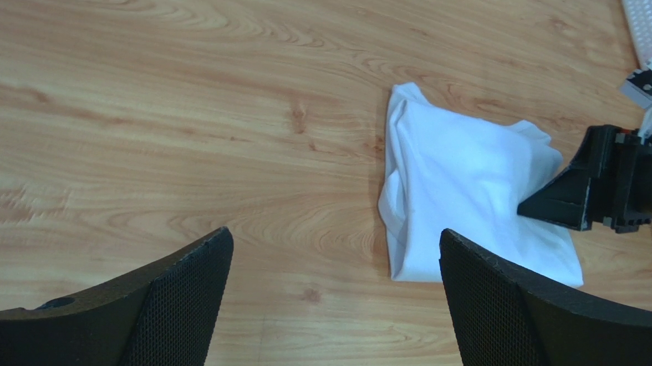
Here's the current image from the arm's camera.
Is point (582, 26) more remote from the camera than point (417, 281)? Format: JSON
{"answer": true}
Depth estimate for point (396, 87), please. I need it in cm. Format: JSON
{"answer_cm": 40.6}
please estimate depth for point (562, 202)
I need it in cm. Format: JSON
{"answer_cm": 35.1}
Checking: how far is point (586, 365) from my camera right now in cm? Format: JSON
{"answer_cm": 6.0}
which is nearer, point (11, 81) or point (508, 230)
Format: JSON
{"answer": "point (11, 81)"}
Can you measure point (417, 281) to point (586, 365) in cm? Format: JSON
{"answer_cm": 27.4}
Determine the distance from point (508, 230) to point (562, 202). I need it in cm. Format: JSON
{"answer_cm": 5.8}
